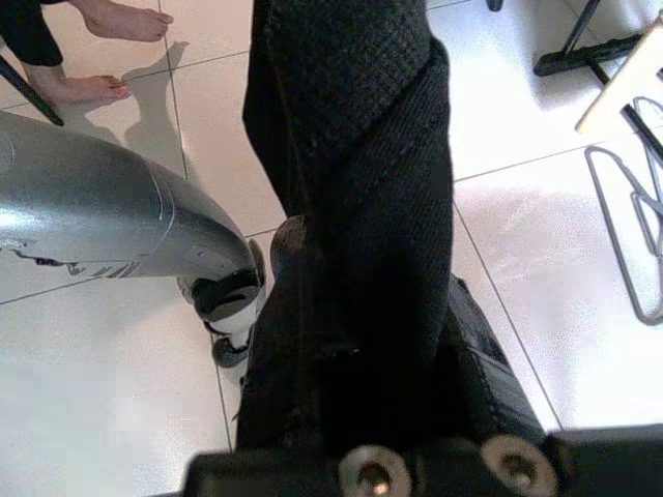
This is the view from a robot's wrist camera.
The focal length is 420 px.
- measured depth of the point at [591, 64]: 1026 mm
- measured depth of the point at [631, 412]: 686 mm
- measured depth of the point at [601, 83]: 1000 mm
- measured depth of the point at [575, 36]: 1051 mm
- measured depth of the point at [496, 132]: 973 mm
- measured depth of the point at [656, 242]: 804 mm
